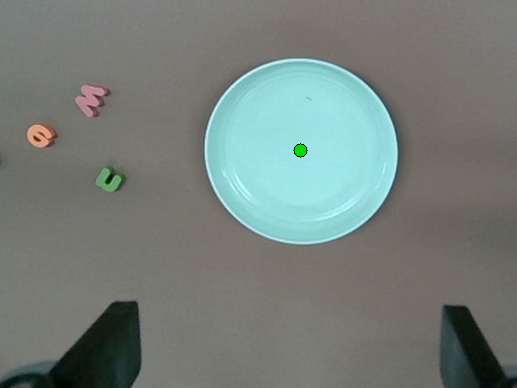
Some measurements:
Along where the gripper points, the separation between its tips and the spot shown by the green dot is 388 millimeters.
